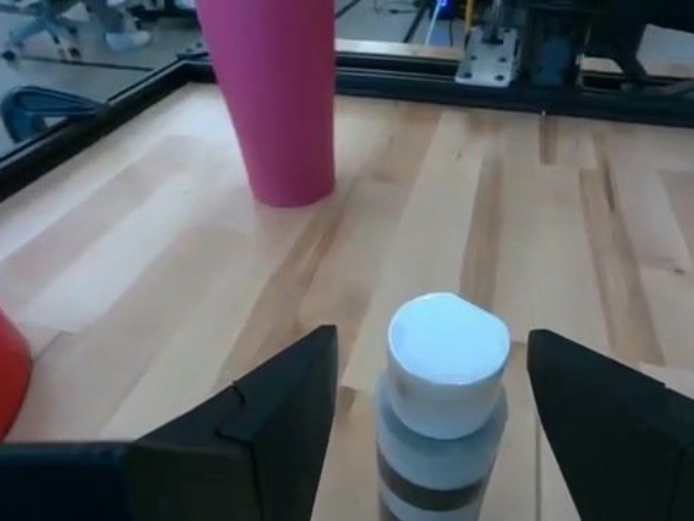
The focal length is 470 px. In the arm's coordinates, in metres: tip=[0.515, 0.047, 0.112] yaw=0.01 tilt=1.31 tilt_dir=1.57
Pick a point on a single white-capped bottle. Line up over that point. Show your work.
Single white-capped bottle: at (447, 398)
Where the gripper would land: (434, 346)
Gap right in the picture ≈ 0.001 m
Gap up in the picture ≈ -0.016 m
Picture right, in the arm's axes = (cos(yaw), sin(yaw)) = (cos(0.01), sin(0.01)) = (1.000, 0.010)
Picture up, in the arm's axes = (-sin(yaw), cos(yaw)) = (-0.010, 1.000)
Move = gap right × picture right + gap up × picture up = 0.001 × (1.000, 0.010) + (-0.016) × (-0.010, 1.000) = (0.001, -0.016) m
Target = tip + move = (0.515, 0.047) + (0.001, -0.016) = (0.516, 0.031) m
Distance to move = √(0.001² + (-0.016)²) = 0.016 m
Lined up before the move (within 0.02 m)? 0.016 < 0.02, so yes
